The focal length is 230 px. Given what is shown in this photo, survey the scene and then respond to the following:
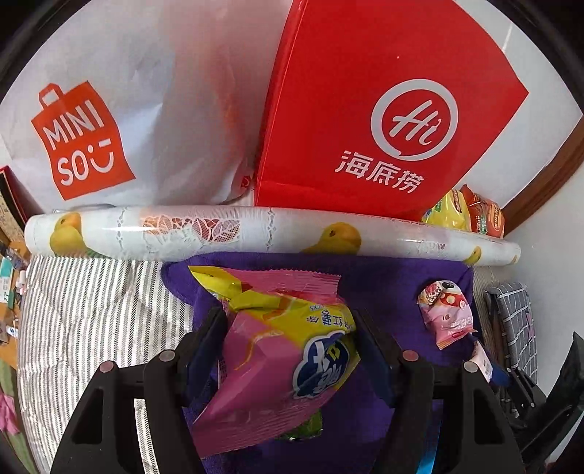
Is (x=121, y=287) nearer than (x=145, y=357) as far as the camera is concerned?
No

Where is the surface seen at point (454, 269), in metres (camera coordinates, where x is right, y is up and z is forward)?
(0.221, -0.021, 0.237)

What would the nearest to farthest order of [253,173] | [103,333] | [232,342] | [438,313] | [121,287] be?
[232,342], [103,333], [121,287], [438,313], [253,173]

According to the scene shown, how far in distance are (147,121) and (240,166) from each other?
121 mm

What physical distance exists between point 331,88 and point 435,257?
21.6 centimetres

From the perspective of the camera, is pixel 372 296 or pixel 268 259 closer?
pixel 268 259

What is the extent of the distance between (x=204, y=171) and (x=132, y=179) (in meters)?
0.06

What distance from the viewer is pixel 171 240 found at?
15.2 centimetres

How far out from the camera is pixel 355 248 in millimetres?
190

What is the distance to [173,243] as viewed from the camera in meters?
0.15

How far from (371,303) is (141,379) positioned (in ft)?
0.68

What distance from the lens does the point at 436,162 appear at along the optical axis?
17.1 cm

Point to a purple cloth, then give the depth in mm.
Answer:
(383,284), 219 mm

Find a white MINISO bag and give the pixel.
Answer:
(108, 119)

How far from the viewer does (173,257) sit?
0.540 ft

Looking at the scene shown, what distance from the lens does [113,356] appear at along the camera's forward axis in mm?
135

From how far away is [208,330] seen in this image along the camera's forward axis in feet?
0.29

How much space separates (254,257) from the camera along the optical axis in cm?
17.5

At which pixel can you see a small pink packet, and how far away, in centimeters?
[447, 317], 18.3 centimeters

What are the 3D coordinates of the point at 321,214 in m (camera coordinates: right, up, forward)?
(0.028, 0.032, 0.182)

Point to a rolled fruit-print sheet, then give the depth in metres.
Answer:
(255,233), 0.165 metres
